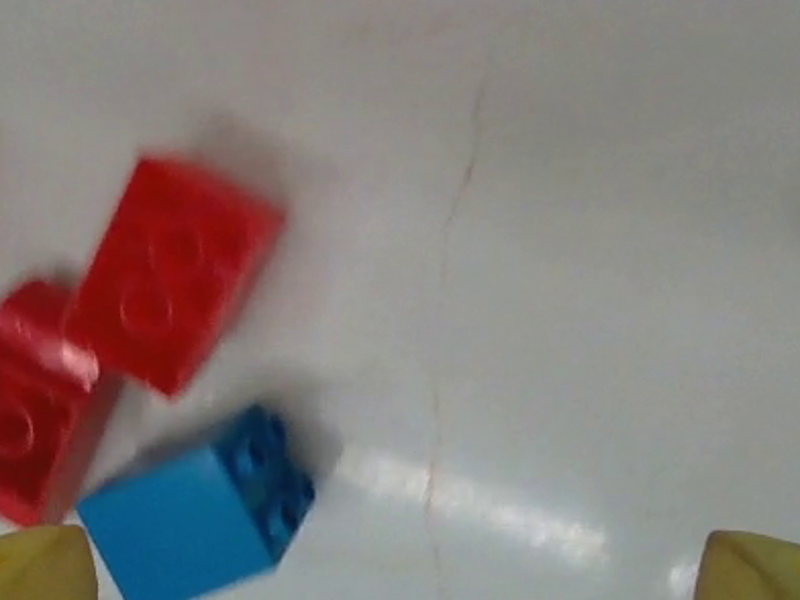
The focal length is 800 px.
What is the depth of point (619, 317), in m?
0.18
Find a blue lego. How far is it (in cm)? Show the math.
Position in the image: (201, 521)
Opposite edges: (107, 566), (298, 469)
Size in the image = sqrt((298 - 107)**2 + (566 - 469)**2) = 214 px
True size ~ 4.8 cm
Distance from the camera = focal length * true size / size in the image = 800 * 4.8 / 214 = 17.9 cm
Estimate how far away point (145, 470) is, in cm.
18.1
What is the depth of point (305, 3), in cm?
18.5
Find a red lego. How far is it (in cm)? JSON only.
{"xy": [33, 398], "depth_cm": 18.9}
